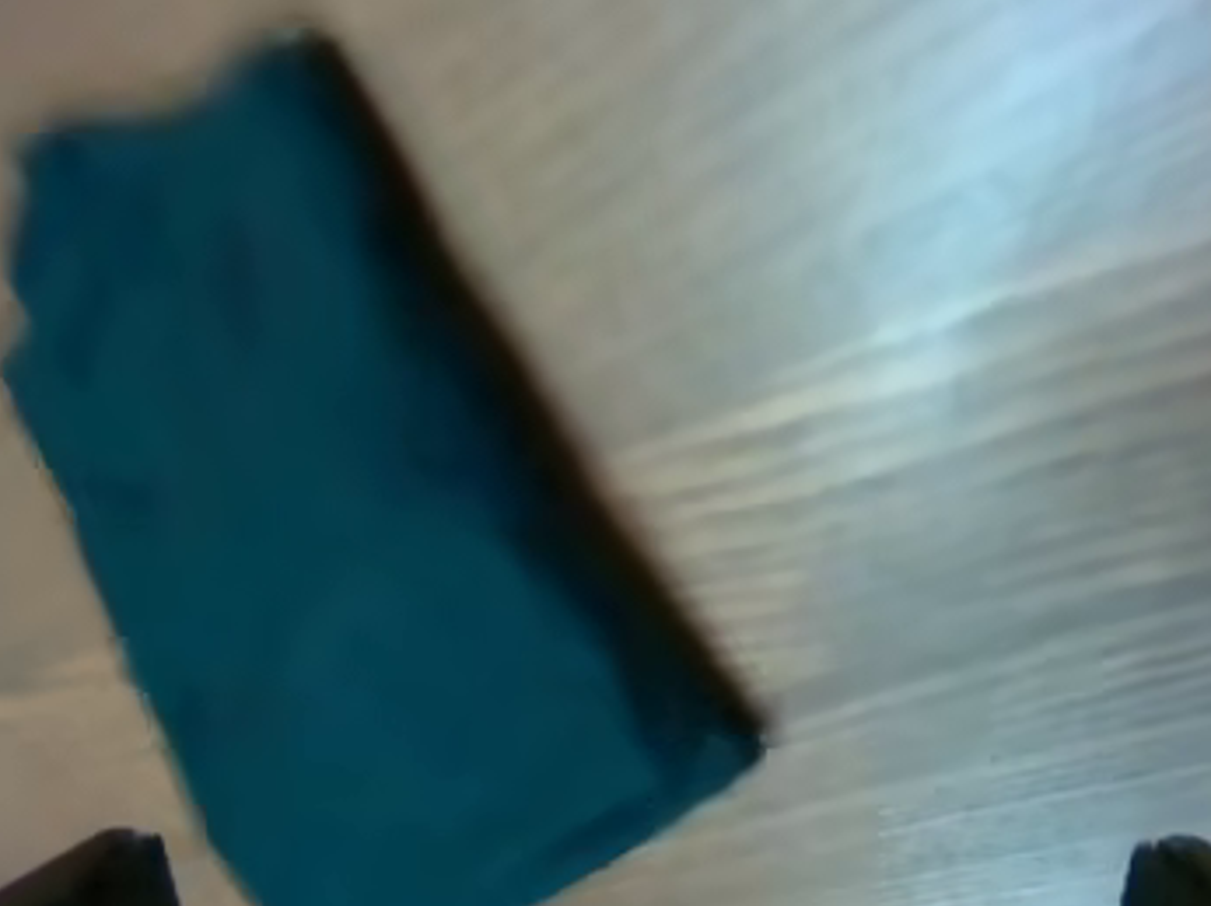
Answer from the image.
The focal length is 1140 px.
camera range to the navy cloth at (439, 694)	298 millimeters
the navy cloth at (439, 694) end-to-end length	249 millimeters
